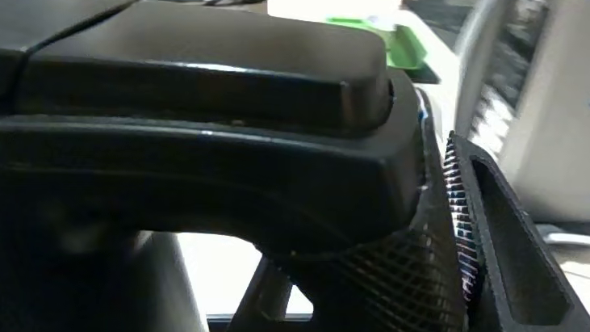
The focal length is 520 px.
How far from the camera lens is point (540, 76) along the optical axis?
0.483 m

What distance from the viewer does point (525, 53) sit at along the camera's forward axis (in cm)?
49.6

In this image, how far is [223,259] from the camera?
0.526 meters

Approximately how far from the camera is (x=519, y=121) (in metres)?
0.513

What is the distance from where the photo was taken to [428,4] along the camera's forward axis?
0.762m

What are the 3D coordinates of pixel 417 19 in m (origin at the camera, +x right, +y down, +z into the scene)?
(0.195, -0.231, 0.812)

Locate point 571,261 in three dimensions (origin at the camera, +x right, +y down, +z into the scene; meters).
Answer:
(0.319, 0.110, 0.566)

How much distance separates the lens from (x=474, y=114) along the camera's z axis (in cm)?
60.4

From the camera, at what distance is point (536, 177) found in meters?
0.549

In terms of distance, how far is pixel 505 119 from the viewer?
1.752 feet

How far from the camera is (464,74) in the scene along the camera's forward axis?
591 mm

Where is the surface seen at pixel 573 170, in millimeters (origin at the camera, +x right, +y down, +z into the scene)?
(309, 5, 548)
